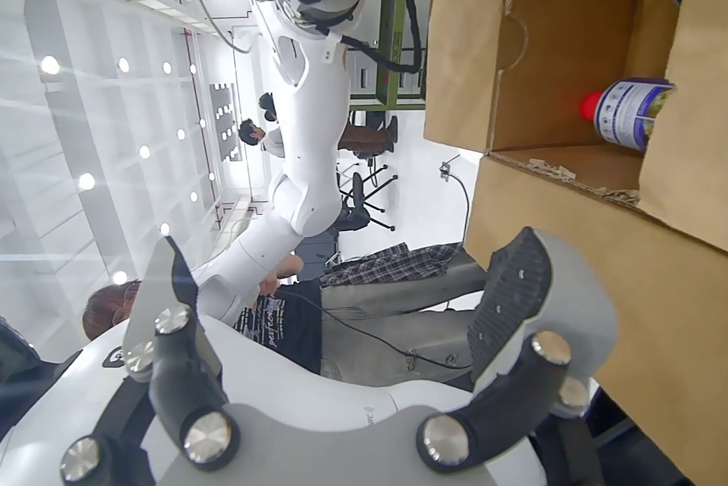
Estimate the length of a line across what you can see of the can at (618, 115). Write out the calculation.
Physical size ≈ 6.0 cm
Edge pixels: (607, 142), (635, 78)
Size in pixels = √((635 − 607)² + (142 − 78)²) = 70 px
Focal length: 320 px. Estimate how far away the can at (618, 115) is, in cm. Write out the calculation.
Distance from the camera = focal length × physical size / size in pixels = 320 × 6.0 / 70 = 27.4 cm
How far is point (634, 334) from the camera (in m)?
0.184
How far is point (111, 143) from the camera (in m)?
4.738
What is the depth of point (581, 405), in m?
0.068
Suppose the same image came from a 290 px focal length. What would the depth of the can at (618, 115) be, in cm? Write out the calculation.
Distance from the camera = focal length × physical size / size in pixels = 290 × 6.0 / 70 = 24.9 cm
